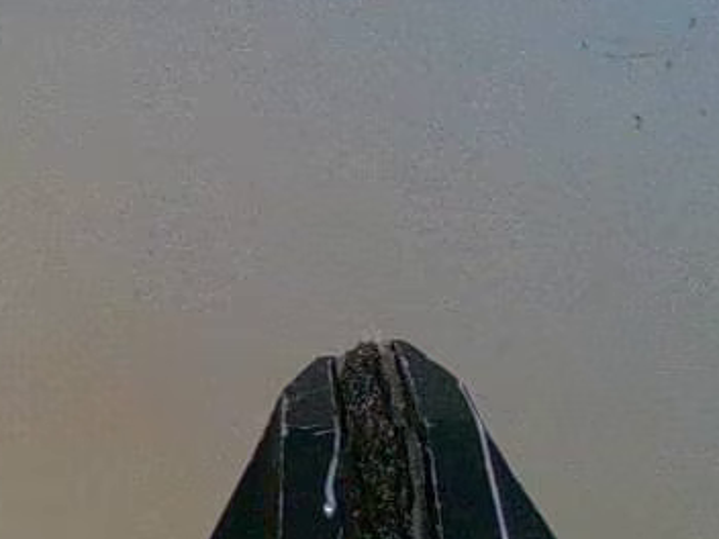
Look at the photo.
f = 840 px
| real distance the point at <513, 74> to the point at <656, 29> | 4.2 centimeters |
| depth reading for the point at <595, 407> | 37.0 centimeters |
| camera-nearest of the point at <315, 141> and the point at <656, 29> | The point at <656, 29> |
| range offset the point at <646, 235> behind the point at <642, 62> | 4.3 centimeters |
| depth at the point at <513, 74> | 27.1 centimeters |
